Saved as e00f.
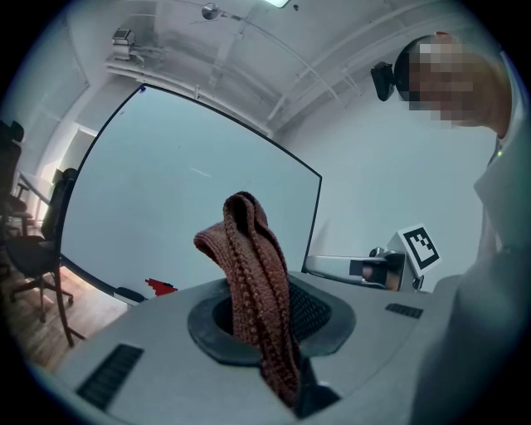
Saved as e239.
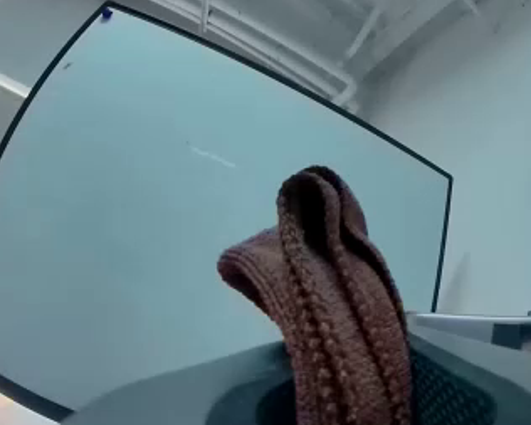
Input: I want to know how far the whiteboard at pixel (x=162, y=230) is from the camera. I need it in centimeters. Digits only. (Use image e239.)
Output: 53.9
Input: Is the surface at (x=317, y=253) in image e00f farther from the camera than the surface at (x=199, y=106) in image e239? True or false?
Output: True
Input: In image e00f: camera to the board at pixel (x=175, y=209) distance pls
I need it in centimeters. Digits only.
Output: 40.0
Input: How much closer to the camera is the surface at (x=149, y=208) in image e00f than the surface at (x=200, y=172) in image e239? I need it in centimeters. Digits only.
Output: 21.5
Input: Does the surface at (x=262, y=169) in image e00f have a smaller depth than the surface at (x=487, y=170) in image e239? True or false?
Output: True
